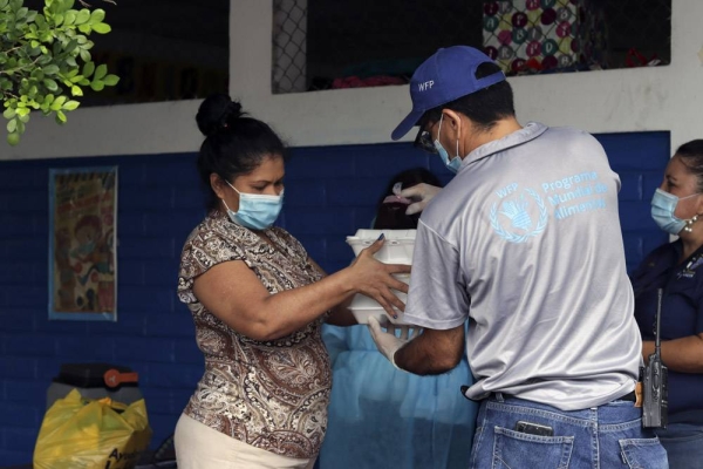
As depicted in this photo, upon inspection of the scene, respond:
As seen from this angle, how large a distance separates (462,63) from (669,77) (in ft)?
7.56

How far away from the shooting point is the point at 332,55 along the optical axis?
12.6m

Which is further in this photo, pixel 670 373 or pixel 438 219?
pixel 670 373

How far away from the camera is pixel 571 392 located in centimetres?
260

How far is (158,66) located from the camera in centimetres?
976

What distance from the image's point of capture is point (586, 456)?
2.59 meters

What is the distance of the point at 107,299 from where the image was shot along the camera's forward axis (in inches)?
253

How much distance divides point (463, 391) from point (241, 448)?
635 mm

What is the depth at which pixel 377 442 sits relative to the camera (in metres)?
4.43

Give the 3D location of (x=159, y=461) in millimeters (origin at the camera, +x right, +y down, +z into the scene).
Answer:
(-829, 981, 4871)

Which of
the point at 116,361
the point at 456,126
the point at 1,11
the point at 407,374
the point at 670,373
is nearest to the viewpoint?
the point at 1,11

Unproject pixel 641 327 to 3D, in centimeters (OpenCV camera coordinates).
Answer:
(96, 31, 372)

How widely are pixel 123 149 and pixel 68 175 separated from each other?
471 mm

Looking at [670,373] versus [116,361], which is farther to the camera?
[116,361]

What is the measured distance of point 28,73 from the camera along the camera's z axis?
7.81ft

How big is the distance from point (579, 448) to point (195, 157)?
3845 mm

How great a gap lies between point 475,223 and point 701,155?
5.26ft

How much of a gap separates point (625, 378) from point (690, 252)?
4.17 ft

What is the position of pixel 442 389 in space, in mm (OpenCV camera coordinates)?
(351, 599, 4344)

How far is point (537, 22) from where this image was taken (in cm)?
537

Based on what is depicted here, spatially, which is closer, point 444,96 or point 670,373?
point 444,96

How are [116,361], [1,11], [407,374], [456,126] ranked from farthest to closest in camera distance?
[116,361]
[407,374]
[456,126]
[1,11]

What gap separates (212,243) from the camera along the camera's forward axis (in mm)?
3121
